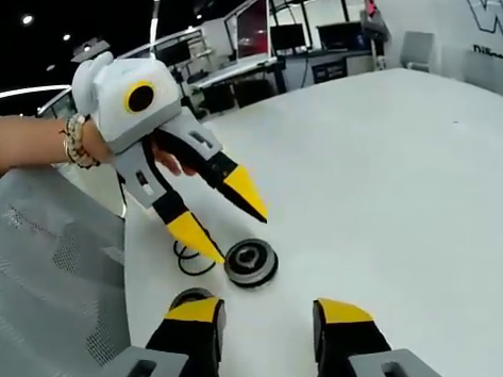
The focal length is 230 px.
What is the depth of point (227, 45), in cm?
454.7
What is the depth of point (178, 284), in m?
0.18
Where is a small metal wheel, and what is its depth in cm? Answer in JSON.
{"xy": [251, 263], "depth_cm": 16.2}
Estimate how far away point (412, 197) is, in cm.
20.2
